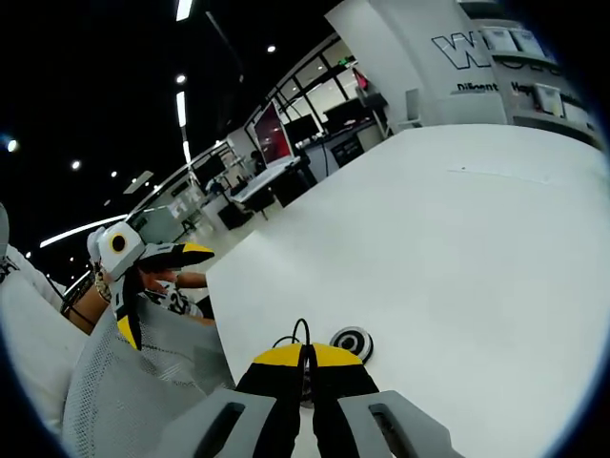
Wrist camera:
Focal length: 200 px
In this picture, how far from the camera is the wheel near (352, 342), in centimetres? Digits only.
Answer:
17.1
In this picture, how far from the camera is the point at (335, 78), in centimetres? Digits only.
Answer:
243.3
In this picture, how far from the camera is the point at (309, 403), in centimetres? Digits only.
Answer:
13.9
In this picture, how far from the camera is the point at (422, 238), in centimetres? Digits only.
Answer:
25.8
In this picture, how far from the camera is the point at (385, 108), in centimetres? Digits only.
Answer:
178.6
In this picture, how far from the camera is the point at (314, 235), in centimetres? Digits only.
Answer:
41.7
